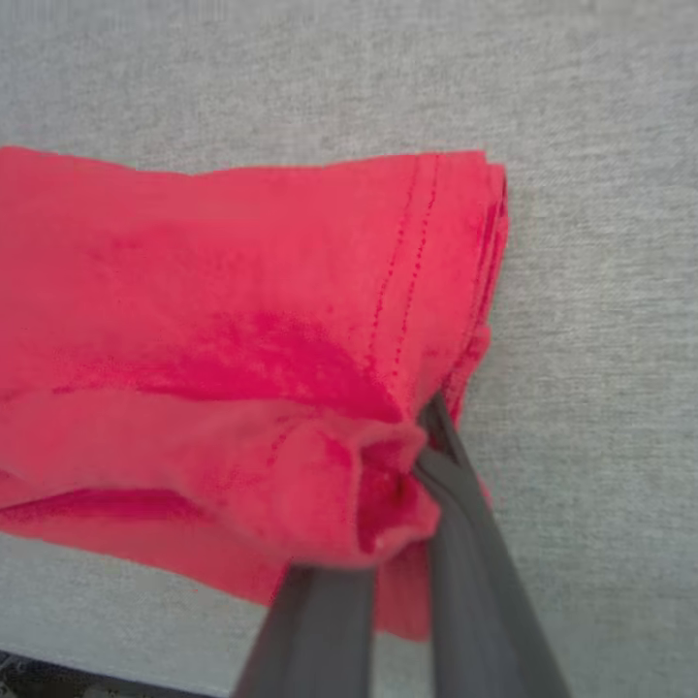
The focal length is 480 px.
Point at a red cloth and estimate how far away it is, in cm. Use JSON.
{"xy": [110, 360], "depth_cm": 14.1}
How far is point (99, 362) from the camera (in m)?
0.14
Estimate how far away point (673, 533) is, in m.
0.11
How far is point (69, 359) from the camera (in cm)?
14.5
